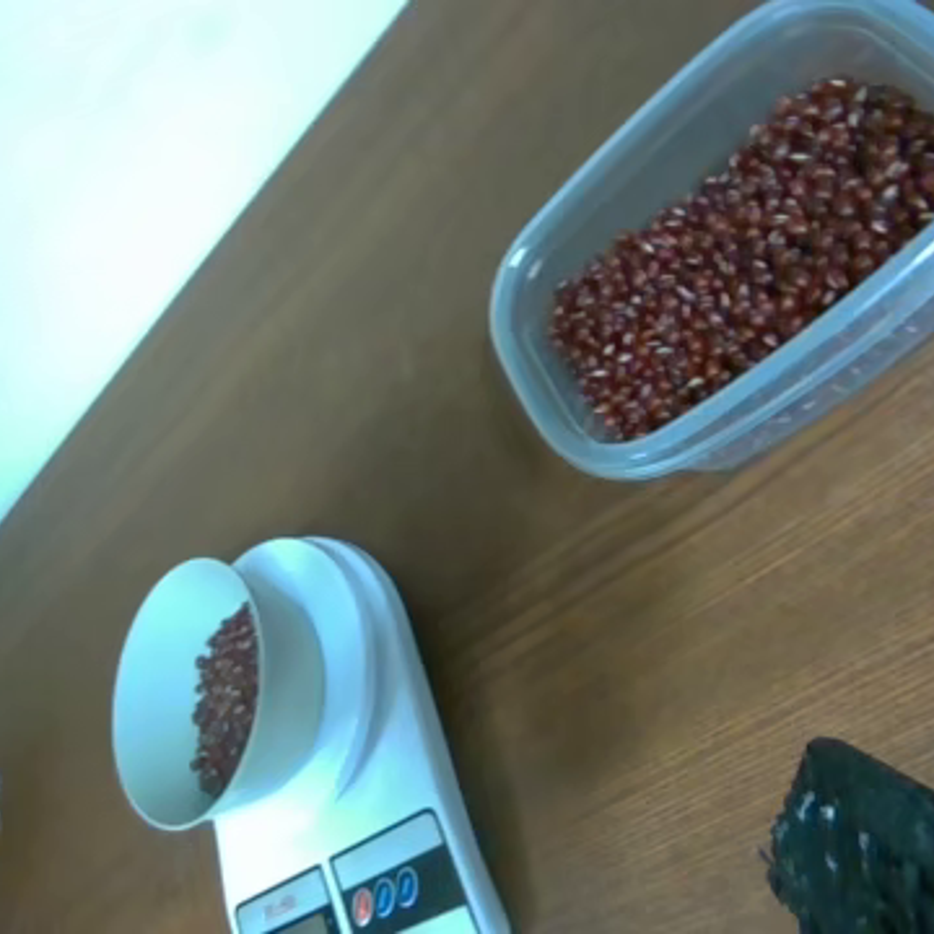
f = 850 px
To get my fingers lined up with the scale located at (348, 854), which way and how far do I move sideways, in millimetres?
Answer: Left 19 mm.
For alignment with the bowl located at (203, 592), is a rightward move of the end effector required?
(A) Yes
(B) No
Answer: B
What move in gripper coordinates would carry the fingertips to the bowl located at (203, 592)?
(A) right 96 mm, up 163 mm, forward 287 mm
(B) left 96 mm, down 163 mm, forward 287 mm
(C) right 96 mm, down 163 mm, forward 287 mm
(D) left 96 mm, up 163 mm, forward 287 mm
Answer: B
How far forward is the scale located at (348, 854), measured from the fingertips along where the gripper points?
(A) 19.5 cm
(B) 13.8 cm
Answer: A
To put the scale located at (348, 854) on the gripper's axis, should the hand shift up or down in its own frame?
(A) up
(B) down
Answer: B
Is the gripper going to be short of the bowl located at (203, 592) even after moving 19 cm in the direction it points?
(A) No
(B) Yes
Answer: B
